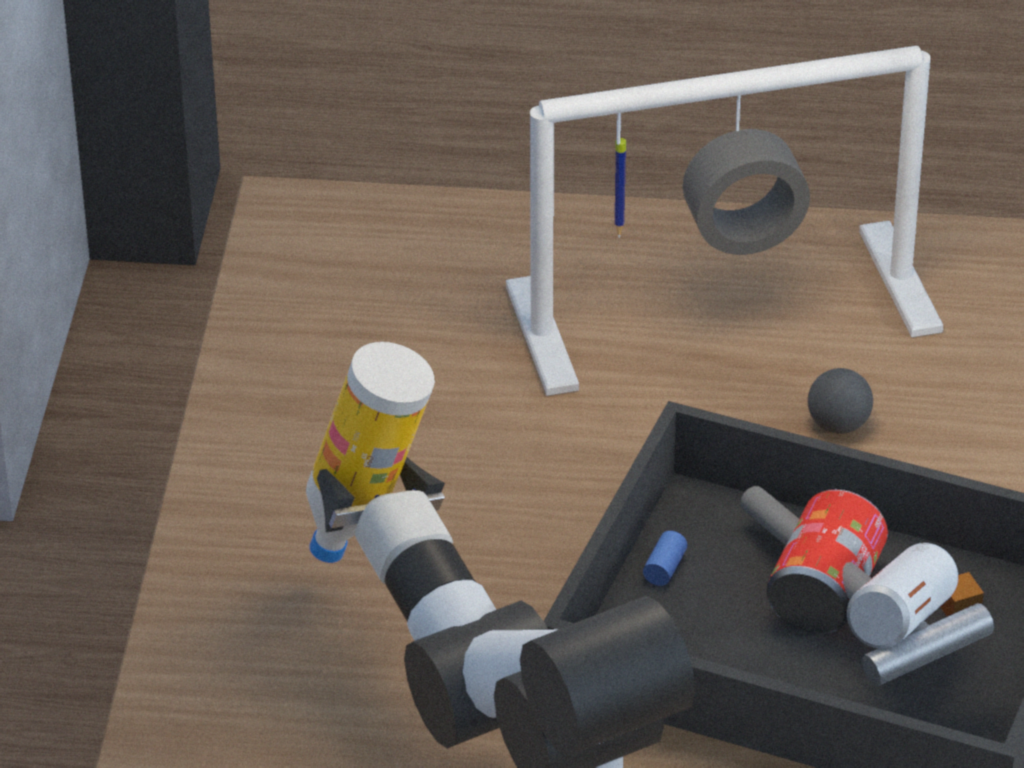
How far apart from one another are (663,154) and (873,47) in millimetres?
367

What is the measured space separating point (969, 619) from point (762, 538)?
265 millimetres

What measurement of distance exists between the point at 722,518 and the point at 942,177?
153.0 cm

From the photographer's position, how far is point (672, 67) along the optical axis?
483.1 centimetres

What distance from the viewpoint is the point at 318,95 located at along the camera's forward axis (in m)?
4.79

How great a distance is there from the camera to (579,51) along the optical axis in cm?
485.9

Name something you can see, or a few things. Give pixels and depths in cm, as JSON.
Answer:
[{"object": "cylinder", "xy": [665, 558], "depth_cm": 313.9}, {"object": "ball", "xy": [840, 400], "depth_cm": 325.9}]

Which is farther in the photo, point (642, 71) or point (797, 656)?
point (642, 71)

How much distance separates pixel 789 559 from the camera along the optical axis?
121.01 inches

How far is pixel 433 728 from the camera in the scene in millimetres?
2921

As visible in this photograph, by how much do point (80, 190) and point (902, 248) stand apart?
135.8 cm

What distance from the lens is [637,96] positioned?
323.5 cm

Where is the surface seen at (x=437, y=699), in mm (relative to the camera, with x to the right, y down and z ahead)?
(-58, 247, 2889)

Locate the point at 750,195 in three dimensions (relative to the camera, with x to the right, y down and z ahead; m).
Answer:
(0.299, -0.237, 4.623)

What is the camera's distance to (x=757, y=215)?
3343mm

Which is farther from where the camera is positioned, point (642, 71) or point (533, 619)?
point (642, 71)

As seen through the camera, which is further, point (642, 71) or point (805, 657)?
point (642, 71)

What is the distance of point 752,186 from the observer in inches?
182.56
